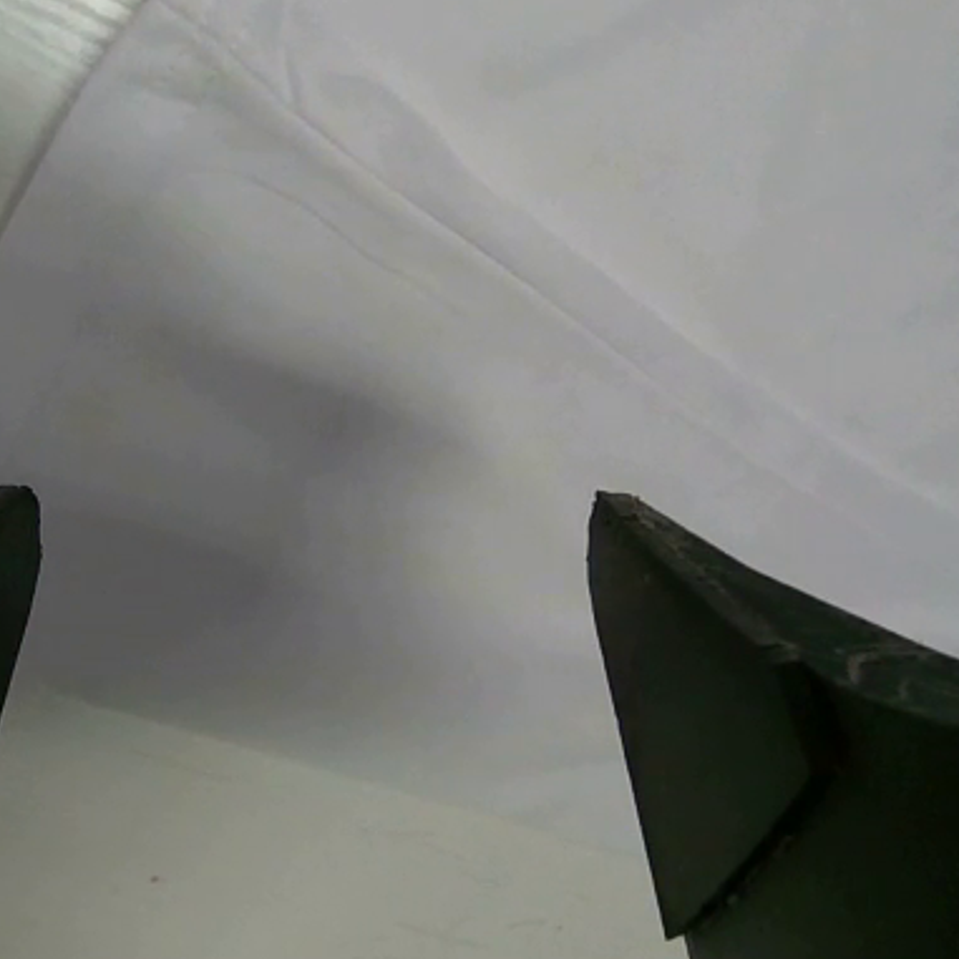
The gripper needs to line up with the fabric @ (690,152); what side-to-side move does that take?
right 0.078 meters
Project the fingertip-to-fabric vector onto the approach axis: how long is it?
0.091 meters
